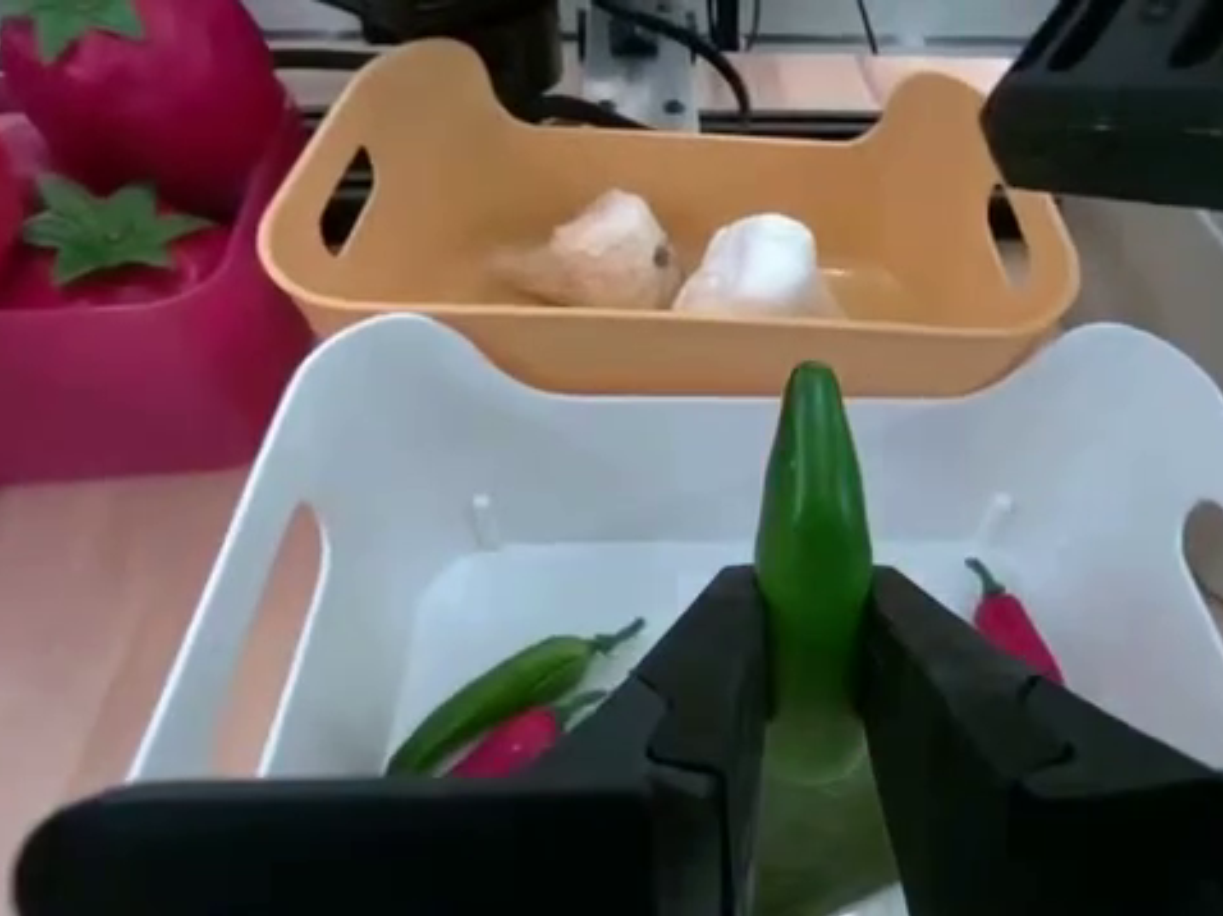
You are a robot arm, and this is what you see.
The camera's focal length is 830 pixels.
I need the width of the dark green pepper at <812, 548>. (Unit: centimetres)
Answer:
1.3 centimetres
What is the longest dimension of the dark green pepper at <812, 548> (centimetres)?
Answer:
5.1 centimetres
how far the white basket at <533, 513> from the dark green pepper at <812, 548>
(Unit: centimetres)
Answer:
15.0 centimetres
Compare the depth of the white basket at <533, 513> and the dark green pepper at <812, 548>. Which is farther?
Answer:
the white basket
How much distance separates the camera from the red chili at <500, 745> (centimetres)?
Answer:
18.5 centimetres
